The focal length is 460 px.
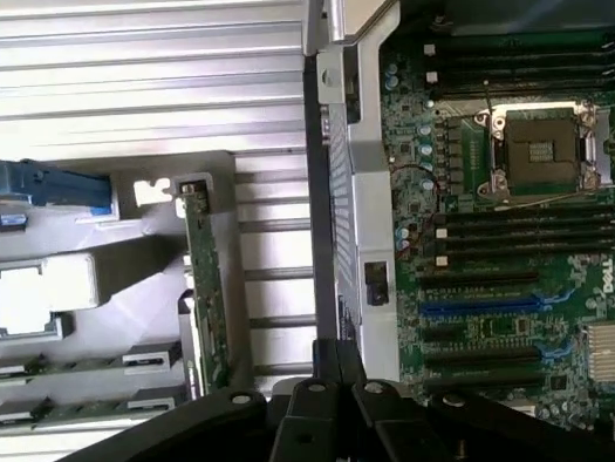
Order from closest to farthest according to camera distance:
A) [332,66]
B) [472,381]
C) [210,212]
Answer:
[332,66] < [210,212] < [472,381]

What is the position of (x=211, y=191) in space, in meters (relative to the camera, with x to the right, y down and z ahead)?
(-0.069, -0.028, 0.331)

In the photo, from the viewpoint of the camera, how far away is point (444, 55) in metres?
0.35

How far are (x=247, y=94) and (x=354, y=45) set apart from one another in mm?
167

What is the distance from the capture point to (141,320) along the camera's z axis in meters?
0.37

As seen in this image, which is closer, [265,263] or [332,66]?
[332,66]

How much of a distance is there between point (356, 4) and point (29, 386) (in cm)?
37.3

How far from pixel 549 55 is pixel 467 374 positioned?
0.837 feet

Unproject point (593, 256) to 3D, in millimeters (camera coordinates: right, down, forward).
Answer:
(223, 20, 361)

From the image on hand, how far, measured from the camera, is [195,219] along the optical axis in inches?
11.92

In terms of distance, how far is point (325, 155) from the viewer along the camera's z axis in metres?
0.36

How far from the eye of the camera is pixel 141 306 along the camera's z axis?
1.202ft

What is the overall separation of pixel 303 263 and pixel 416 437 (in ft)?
0.95

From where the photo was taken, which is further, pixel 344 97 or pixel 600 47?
pixel 600 47

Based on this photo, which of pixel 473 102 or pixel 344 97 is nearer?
pixel 344 97

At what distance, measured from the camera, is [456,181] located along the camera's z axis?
353 mm

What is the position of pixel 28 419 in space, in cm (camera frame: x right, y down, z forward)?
(-21.4, 14.4, 35.0)

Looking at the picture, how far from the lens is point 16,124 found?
36.9 cm

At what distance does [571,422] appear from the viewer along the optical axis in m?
0.37

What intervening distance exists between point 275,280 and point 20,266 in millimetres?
200

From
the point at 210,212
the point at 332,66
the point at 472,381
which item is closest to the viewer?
the point at 332,66

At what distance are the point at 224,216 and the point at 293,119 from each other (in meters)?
0.10

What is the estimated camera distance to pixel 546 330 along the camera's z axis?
36.5cm
